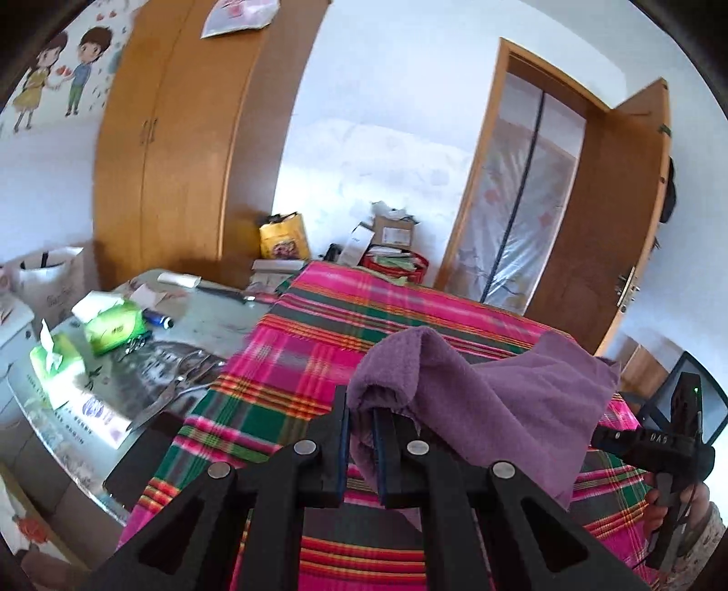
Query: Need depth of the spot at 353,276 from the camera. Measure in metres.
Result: 0.609 metres
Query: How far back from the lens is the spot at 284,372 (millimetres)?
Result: 307 millimetres
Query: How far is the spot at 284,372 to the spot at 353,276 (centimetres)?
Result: 34.6 centimetres
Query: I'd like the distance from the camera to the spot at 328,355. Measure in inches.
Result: 13.9 inches
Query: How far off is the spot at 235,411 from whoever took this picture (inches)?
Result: 9.5 inches
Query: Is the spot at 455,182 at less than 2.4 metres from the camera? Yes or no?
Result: yes
